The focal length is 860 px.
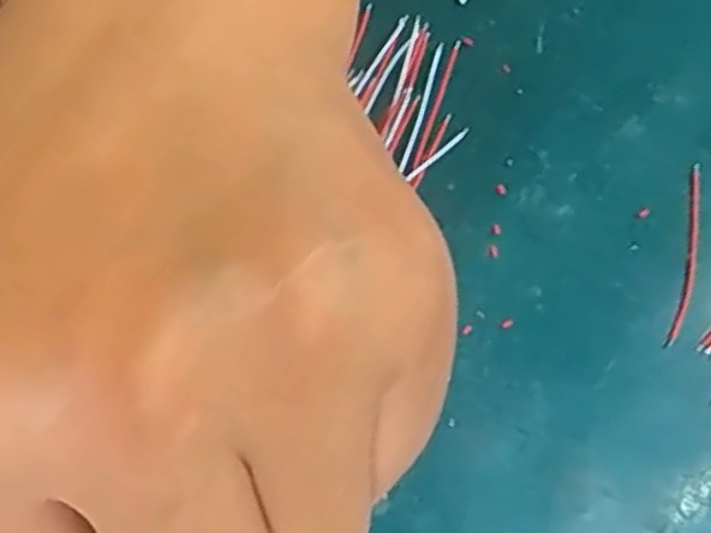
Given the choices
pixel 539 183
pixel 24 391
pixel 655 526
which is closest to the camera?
pixel 24 391

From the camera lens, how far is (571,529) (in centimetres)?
18.1

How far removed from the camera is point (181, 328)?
0.10 m

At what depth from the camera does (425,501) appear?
0.18 metres

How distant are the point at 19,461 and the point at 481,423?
0.11 m

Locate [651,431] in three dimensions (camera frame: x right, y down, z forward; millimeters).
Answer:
(65, 36, 188)

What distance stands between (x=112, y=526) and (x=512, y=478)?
4.00 inches

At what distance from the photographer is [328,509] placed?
0.12 meters

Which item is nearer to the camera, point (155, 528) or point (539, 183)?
point (155, 528)

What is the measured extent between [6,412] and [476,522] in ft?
0.37

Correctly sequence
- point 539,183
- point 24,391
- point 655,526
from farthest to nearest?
point 539,183 → point 655,526 → point 24,391

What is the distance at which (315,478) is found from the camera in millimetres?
112

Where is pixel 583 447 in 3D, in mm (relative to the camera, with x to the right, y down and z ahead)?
(49, 39, 186)

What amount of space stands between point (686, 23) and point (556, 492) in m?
0.12

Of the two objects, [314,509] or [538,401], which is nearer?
[314,509]

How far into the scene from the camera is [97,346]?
9.8 cm

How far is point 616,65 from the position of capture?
213mm

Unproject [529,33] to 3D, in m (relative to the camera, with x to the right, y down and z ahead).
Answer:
(0.044, -0.059, 0.216)

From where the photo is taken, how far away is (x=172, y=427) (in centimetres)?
10.0

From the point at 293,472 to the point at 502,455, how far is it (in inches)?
3.43

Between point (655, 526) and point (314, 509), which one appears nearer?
point (314, 509)

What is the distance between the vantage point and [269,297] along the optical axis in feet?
0.34
